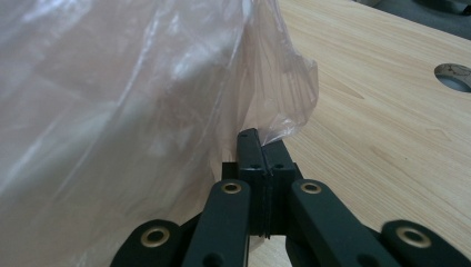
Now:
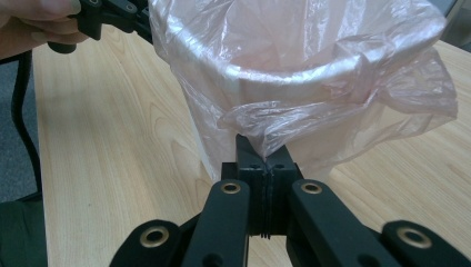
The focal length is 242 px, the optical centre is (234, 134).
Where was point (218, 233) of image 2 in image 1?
on the gripper
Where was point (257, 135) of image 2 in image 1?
moved
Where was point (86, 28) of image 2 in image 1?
moved
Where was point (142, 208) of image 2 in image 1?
out of view
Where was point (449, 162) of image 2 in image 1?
[373, 145]
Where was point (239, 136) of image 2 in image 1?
moved
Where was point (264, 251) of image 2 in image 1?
out of view
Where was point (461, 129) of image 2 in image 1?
[381, 102]
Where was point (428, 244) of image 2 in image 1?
on the gripper
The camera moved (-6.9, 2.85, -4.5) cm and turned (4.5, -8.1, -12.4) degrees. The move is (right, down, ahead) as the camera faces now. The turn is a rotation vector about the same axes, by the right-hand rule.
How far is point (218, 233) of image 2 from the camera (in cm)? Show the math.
Same point in image 1: it moves with the camera, so can't triangulate
Estimated depth ≈ 5.4 cm
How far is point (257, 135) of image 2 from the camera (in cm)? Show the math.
Same point in image 1: it moved, so can't triangulate
Estimated depth ≈ 9.3 cm
